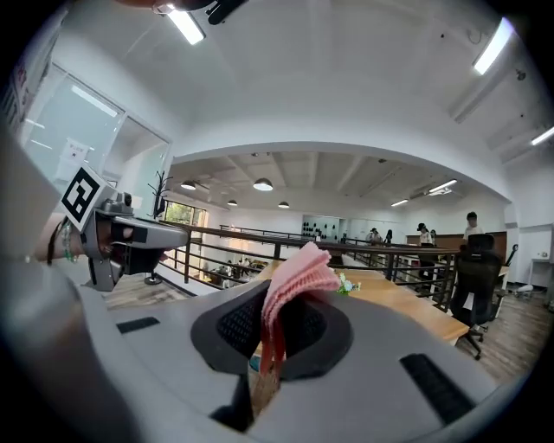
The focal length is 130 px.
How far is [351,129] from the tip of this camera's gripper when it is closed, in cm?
184.0

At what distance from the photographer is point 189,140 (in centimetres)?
179.2

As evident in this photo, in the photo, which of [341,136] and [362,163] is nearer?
[341,136]

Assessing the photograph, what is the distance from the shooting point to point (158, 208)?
1.516 m

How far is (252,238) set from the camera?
56.14 inches

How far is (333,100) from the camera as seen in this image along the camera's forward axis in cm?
136.6

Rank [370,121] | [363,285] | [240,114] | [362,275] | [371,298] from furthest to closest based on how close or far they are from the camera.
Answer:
[240,114] > [370,121] > [362,275] > [363,285] > [371,298]

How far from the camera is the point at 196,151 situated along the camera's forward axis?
1.701 meters

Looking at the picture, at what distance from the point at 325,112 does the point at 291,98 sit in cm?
57.4

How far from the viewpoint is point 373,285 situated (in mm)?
722

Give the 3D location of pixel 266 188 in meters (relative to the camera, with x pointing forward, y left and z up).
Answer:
(3.210, 0.302, 0.752)

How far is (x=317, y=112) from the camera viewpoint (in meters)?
1.390

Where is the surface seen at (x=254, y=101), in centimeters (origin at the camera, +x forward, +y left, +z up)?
(160.9, 37.3, 179.6)

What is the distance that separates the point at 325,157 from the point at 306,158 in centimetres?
58.7

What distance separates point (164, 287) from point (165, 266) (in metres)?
0.462

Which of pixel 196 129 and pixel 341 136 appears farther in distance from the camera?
pixel 196 129

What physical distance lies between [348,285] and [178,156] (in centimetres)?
269.1

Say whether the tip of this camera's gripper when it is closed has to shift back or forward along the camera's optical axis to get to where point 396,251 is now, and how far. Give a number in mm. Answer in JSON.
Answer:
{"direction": "forward", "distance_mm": 959}

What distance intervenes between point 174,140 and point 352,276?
3.045 meters

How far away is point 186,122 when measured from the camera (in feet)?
5.852

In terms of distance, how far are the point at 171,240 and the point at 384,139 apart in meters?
2.003

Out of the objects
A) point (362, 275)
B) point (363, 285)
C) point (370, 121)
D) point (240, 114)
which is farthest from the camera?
point (240, 114)

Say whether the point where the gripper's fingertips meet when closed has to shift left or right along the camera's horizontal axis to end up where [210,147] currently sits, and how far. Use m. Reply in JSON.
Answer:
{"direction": "left", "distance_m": 0.970}

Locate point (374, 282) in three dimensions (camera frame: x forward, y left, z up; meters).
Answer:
(0.767, -0.691, -0.463)

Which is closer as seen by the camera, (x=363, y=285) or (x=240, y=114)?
(x=363, y=285)

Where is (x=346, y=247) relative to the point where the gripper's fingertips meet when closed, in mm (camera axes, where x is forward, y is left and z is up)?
(1094, -684, -240)

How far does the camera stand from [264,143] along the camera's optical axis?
146.8cm
